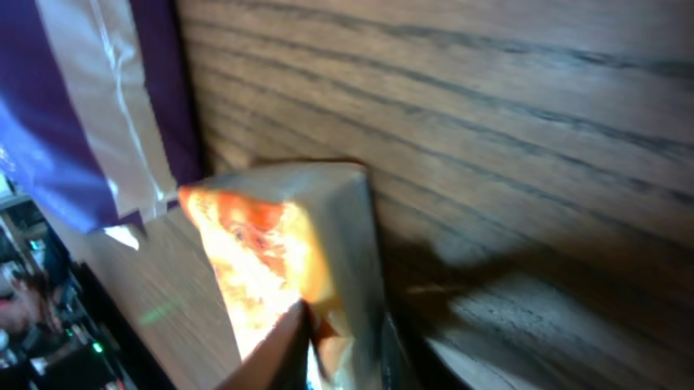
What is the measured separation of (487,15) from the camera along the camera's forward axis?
0.186ft

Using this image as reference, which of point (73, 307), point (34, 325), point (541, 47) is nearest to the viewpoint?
point (541, 47)

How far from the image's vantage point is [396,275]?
0.093m

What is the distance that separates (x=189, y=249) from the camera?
0.193m

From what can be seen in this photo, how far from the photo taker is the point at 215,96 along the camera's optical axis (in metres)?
0.119

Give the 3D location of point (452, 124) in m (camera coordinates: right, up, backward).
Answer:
(0.021, 0.013, -0.067)

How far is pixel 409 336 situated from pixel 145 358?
45.7 centimetres

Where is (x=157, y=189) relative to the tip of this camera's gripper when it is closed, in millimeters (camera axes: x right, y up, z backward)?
(-62, 36, -22)

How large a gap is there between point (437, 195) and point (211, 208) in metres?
0.055

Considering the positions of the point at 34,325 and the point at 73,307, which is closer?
the point at 34,325

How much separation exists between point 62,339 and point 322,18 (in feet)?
1.708

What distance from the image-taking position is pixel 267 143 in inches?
4.29

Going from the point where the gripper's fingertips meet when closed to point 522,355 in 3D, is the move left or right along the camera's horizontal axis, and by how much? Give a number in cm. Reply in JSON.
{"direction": "right", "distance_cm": 3.9}

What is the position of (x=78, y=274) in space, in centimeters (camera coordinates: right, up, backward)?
(-38.3, -11.7, -50.2)

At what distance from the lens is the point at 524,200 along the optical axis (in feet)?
0.209

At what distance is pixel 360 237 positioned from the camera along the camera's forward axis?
8.3 centimetres

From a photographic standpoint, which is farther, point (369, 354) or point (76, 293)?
point (76, 293)

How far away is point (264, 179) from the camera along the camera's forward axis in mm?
90

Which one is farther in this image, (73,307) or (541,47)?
(73,307)

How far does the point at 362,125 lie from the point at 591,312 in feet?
0.191

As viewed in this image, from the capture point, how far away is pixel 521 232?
66 millimetres

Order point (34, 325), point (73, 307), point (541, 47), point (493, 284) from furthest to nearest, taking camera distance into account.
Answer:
point (73, 307), point (34, 325), point (493, 284), point (541, 47)

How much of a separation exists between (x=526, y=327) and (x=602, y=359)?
0.013 m

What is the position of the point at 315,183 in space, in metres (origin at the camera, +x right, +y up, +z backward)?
(-0.006, 0.002, -0.079)

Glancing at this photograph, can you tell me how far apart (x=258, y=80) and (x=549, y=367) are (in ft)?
0.329

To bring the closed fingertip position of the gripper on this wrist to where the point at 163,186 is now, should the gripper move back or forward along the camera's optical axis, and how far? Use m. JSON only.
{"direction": "forward", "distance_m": 0.024}

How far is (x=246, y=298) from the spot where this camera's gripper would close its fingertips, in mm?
28
